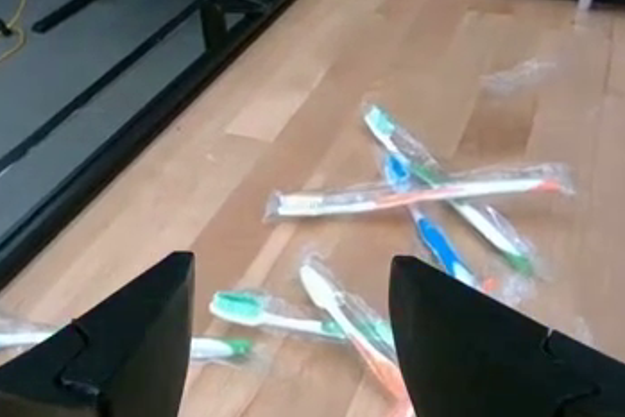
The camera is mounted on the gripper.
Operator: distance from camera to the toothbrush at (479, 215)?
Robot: Looks like 39.0cm.
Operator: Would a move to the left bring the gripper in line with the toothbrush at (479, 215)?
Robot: no
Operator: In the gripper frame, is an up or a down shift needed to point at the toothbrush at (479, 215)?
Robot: It's down.
